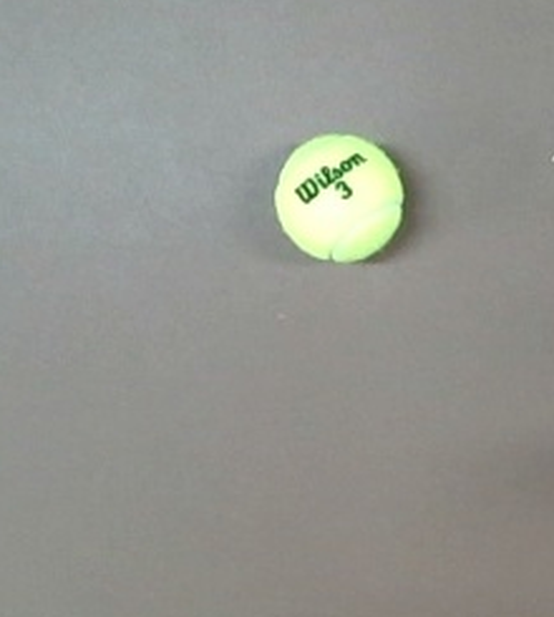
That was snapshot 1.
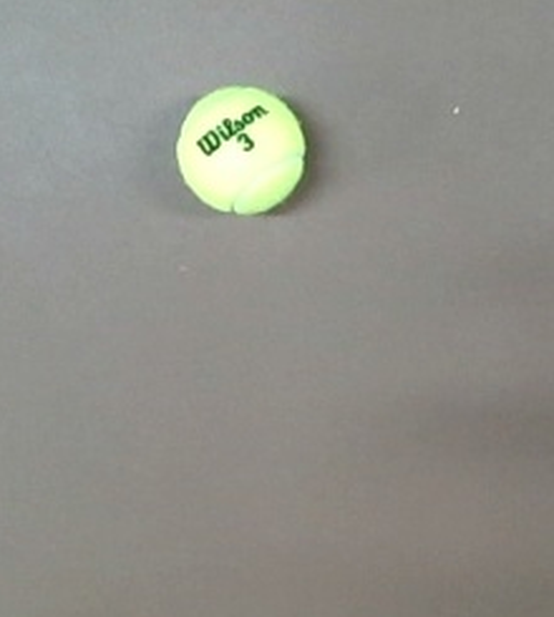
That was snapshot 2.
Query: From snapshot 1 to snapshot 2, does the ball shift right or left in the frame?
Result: left
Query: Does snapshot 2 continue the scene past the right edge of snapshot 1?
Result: yes
